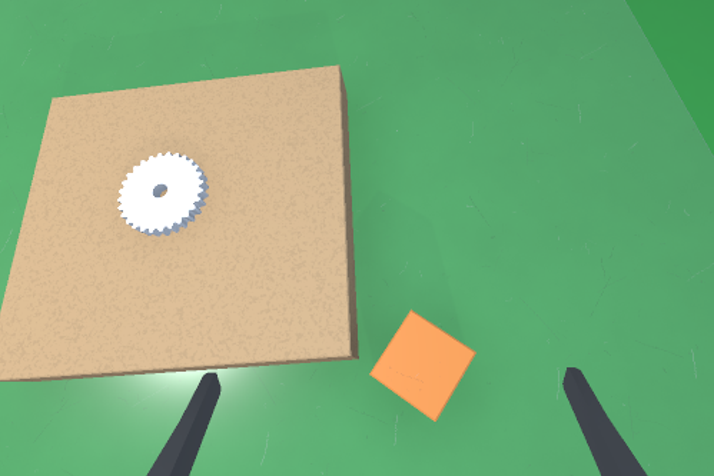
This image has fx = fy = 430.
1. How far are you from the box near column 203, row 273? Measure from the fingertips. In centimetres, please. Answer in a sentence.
The straight-line distance between the gripper tips and the box near column 203, row 273 is 16.7 centimetres.
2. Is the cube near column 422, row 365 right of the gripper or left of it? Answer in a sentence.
For alignment with the cube near column 422, row 365, the direction of travel is right.
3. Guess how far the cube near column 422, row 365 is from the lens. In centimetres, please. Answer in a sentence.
The cube near column 422, row 365 appears at a camera distance of 21.1 centimetres.
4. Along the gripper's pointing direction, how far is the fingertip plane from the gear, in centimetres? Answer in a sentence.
The forward offset of the gear from the gripper's fingertips along the gripper's pointing direction is 14.7 centimetres.
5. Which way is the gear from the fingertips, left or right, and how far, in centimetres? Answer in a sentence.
In the left-right direction, the gear is displaced from the claw by 12.5 centimetres to the left.
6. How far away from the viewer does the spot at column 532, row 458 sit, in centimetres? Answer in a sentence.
The range from the camera to the spot at column 532, row 458 is 22.7 centimetres.
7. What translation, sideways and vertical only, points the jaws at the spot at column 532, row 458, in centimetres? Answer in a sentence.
In the wrist camera view, aligning the jaws with the spot at column 532, row 458 takes a move of 7.9 centimetres to the right and 12.8 centimetres down.
